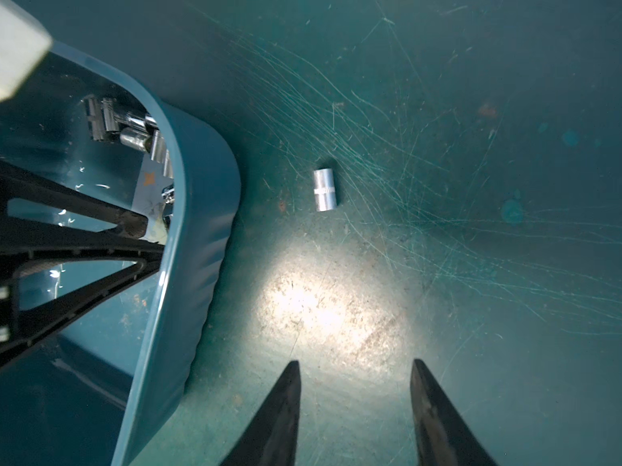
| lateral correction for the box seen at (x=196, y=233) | left |
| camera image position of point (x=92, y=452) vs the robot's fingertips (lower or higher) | lower |
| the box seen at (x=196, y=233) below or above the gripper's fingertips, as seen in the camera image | above |
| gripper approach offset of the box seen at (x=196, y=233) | 5.9 cm |
